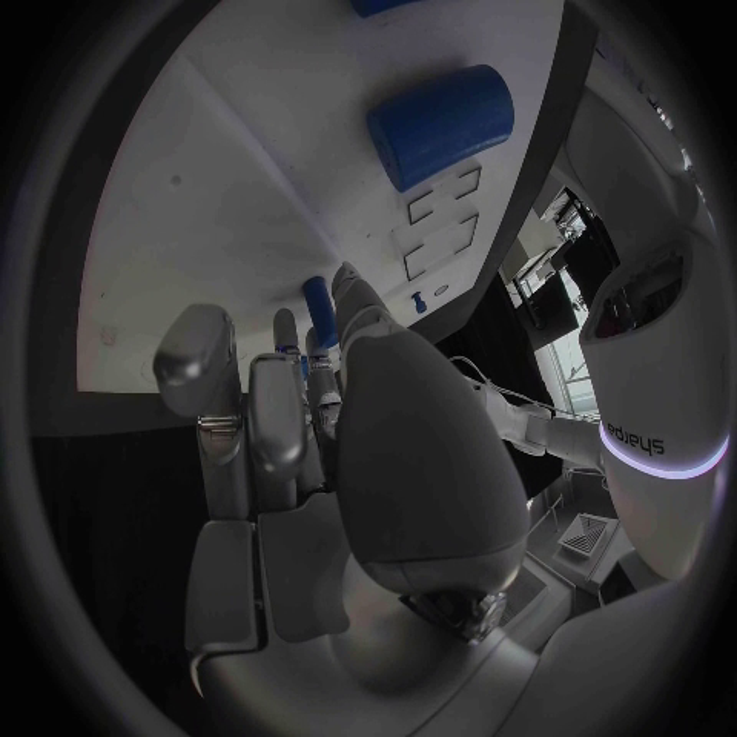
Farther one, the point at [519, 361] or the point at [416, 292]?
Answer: the point at [519, 361]
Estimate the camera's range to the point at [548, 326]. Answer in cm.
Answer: 111.8 cm
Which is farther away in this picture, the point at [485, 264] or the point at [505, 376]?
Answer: the point at [505, 376]
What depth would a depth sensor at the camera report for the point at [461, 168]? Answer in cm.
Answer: 9.7 cm
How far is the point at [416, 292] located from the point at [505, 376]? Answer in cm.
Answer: 139.5 cm
